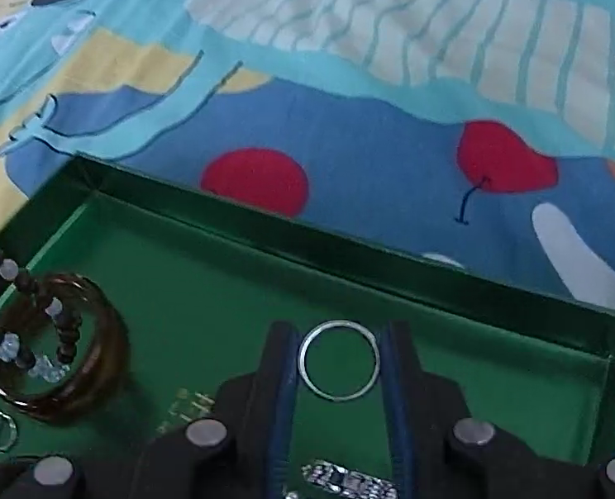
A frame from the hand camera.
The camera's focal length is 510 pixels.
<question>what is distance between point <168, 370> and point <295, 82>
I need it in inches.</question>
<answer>8.1</answer>
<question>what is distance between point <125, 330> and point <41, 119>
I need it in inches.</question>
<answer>9.6</answer>
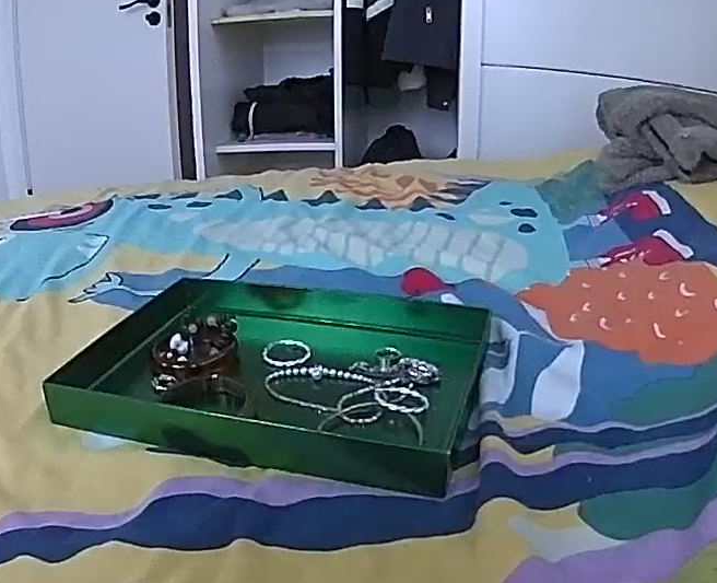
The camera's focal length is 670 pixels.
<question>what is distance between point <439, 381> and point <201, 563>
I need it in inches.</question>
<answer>9.7</answer>
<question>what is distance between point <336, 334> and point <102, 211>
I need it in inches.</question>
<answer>25.8</answer>
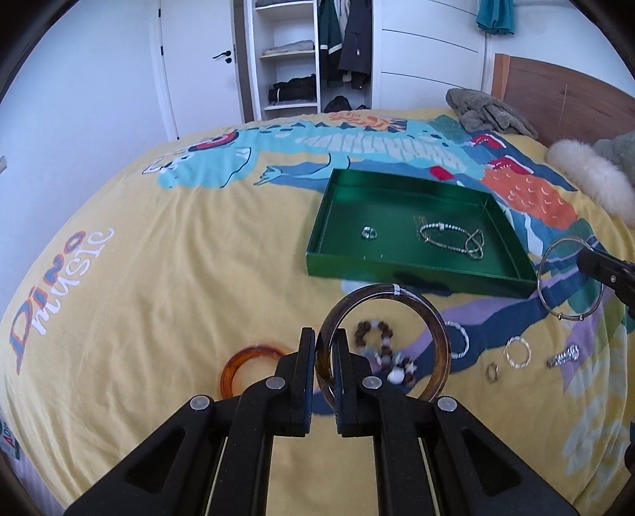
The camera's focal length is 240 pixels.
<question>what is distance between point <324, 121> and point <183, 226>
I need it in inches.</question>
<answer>27.2</answer>
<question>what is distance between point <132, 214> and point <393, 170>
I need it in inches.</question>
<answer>22.4</answer>
